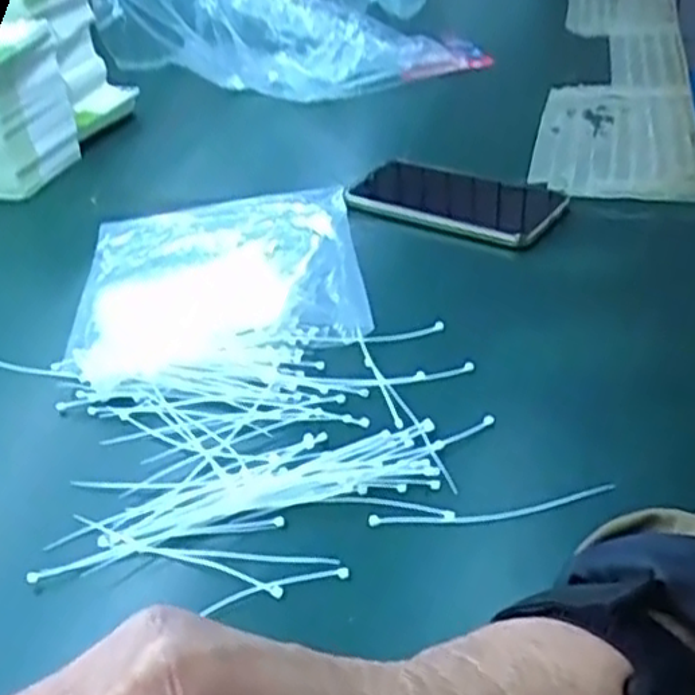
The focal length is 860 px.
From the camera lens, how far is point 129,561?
40.3 centimetres

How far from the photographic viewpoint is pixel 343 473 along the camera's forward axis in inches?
16.81

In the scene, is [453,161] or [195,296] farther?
[453,161]

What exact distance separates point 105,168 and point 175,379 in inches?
14.67

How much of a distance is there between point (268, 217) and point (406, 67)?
328 millimetres

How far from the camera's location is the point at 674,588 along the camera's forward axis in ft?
0.79

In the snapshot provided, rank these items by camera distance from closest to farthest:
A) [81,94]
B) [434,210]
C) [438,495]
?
[438,495]
[434,210]
[81,94]

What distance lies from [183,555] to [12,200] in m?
0.46

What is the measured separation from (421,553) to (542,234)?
0.973 ft

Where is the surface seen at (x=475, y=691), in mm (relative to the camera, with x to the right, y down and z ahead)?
(31, 85, 210)

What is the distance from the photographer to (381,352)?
1.695 feet

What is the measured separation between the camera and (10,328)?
1.851 ft

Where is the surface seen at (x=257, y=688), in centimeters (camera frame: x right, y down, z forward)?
(-1.9, 7.2, 17.9)

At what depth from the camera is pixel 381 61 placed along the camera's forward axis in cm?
88.6

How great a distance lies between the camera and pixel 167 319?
0.54 m

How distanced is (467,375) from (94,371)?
0.22m

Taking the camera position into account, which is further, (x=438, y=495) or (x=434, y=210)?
(x=434, y=210)

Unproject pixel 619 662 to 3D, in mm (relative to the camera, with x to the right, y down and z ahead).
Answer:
(71, 83, 227)

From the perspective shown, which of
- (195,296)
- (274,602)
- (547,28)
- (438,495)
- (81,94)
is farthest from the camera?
(547,28)

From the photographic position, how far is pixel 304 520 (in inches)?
16.15

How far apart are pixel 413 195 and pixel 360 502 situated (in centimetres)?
30.2

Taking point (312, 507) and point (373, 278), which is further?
point (373, 278)

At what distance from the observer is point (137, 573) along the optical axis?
0.40m
